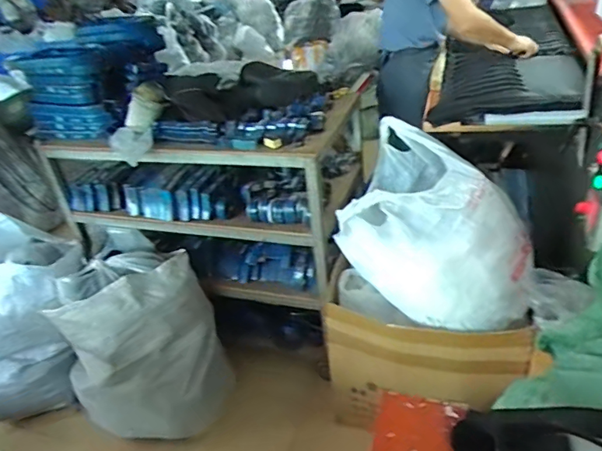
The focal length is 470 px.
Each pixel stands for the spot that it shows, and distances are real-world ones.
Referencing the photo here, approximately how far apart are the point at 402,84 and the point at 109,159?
1.134 m

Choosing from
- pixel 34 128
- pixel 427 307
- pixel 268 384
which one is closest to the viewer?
pixel 427 307

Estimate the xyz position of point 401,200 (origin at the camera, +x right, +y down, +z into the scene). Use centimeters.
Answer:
(27.8, -7.0, 128.9)

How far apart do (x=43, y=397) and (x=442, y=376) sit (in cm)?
138.2

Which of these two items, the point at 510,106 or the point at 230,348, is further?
the point at 230,348

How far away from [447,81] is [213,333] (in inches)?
50.00

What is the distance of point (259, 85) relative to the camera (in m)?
1.564

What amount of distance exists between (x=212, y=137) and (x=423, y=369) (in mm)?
978

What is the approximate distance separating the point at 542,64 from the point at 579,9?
0.932ft

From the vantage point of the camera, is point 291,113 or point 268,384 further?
point 268,384

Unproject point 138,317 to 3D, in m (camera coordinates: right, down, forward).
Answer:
(-0.520, 0.294, 1.495)

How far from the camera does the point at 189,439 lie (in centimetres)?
164.0

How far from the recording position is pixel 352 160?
1.911 meters

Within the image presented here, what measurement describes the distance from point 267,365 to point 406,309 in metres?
0.607

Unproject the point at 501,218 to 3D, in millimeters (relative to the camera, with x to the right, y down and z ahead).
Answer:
(595, -22, 1384)

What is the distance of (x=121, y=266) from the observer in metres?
1.592

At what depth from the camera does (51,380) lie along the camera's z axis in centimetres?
168.3

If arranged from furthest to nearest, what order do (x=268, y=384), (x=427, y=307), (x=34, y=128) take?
(x=268, y=384), (x=34, y=128), (x=427, y=307)

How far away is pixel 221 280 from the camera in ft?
5.763

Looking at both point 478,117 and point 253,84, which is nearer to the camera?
point 478,117

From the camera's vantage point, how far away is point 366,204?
1.277 m

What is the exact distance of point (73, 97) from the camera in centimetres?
147.2

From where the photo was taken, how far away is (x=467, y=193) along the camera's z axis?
51.22 inches
